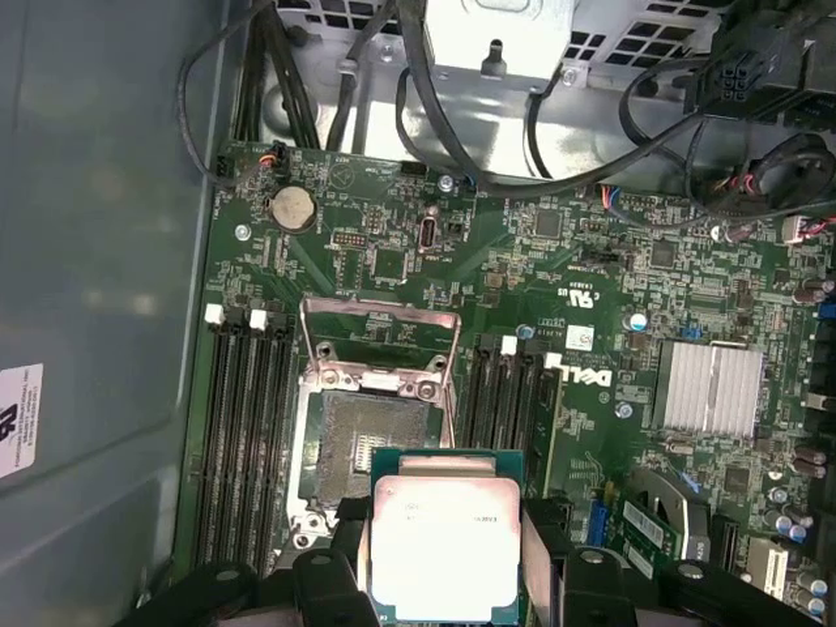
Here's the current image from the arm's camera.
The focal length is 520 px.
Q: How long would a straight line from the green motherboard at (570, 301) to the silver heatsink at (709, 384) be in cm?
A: About 7.6 centimetres, straight-line.
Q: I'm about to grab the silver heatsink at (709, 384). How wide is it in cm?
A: About 4.8 centimetres.
